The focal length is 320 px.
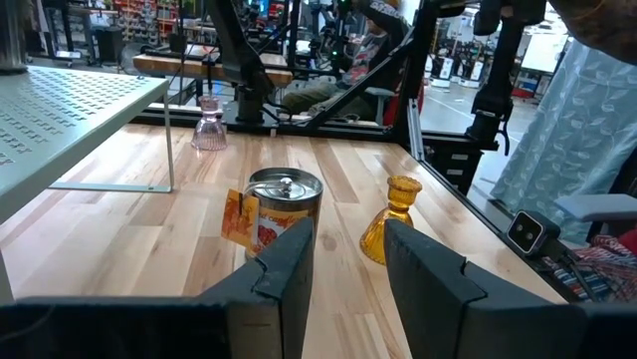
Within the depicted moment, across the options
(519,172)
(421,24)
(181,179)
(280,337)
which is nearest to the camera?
(280,337)

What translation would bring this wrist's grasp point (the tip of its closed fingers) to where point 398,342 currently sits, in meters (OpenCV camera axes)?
(0.058, 0.120, 0.170)

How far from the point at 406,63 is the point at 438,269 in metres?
0.751

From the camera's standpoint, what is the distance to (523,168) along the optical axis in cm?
171.9

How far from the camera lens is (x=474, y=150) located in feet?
2.645

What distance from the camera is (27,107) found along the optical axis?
24.8 centimetres

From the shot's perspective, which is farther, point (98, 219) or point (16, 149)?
point (98, 219)

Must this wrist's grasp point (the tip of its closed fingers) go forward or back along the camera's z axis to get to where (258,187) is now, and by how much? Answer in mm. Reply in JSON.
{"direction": "forward", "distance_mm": 198}

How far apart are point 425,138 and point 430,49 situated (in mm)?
199

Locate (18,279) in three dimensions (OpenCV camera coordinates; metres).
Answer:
(-0.273, 0.087, 0.288)

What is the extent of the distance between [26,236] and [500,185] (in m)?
2.002

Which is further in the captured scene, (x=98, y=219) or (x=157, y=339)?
(x=98, y=219)

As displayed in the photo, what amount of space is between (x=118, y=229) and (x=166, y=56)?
1.881 metres

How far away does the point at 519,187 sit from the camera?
5.639 ft

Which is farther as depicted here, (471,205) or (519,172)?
(519,172)

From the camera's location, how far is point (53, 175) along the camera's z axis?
177 mm

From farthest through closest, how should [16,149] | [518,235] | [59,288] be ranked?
1. [518,235]
2. [59,288]
3. [16,149]

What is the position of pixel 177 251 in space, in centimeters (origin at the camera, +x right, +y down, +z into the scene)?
(-15.5, 7.5, 34.9)

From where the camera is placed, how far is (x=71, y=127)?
221 millimetres

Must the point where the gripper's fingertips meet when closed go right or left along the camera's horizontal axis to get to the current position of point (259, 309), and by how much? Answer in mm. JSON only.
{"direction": "left", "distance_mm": 19}

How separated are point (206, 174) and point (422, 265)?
0.495 metres

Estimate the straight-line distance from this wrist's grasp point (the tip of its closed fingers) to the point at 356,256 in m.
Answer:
0.281

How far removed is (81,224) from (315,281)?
0.277 meters

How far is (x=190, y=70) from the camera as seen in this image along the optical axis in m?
1.865

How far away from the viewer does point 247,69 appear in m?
0.665

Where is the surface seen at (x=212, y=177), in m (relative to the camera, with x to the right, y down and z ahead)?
(-0.174, -0.010, 0.518)

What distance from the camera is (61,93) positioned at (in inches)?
11.51
